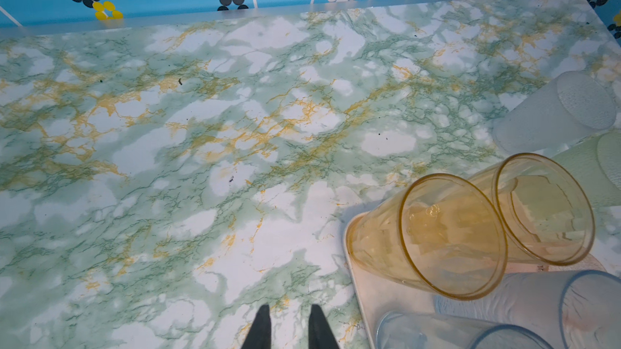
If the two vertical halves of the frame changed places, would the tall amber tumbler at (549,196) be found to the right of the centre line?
no
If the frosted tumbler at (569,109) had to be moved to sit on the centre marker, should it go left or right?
left
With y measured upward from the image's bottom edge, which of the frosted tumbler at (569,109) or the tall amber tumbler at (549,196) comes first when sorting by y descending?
the frosted tumbler
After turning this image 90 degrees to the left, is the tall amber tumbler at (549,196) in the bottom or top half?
top
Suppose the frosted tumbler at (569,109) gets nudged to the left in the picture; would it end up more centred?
yes
